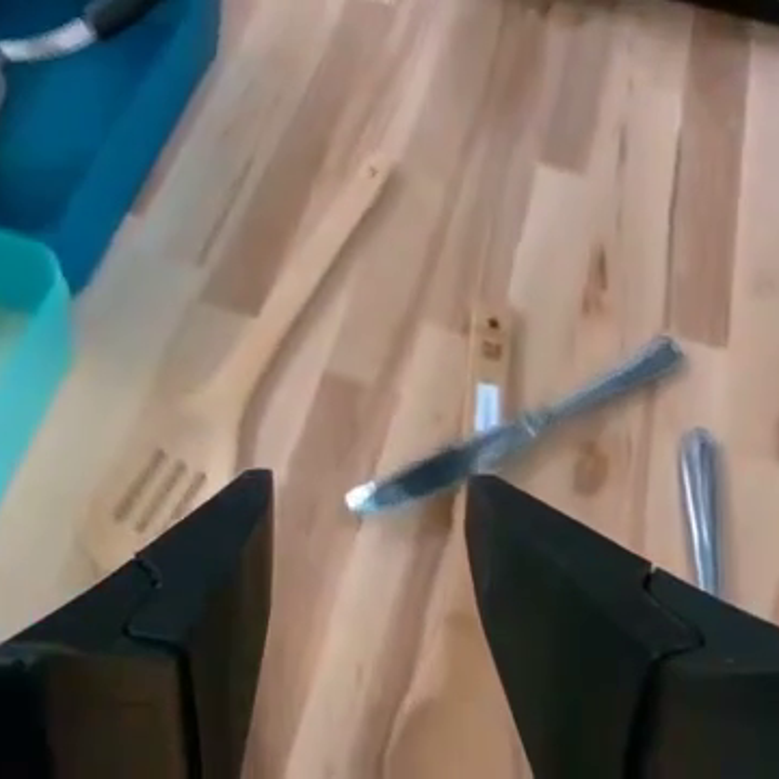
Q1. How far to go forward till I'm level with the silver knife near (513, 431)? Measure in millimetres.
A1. Close to 250 mm.

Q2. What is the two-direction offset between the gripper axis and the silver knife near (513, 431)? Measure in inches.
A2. It's 3.9 in right and 3.6 in down in the gripper's frame.

